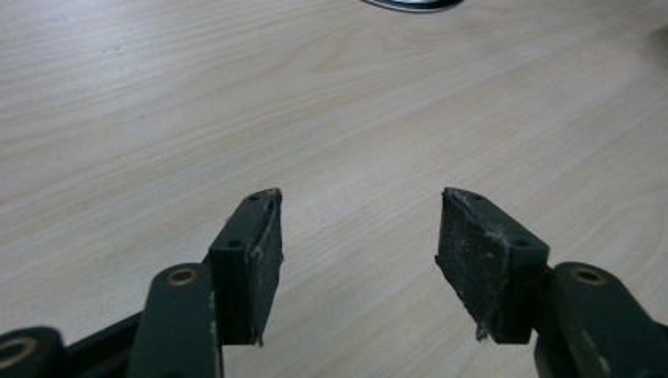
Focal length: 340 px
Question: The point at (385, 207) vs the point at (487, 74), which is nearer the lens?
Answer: point at (385, 207)

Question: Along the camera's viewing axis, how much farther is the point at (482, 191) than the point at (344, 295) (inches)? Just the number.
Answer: 1.7

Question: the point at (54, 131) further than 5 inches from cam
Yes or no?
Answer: Yes.

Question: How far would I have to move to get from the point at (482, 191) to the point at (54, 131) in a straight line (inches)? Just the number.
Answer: 8.4

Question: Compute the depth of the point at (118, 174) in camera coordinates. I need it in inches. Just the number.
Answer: 6.0

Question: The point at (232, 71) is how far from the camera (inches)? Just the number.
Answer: 7.7

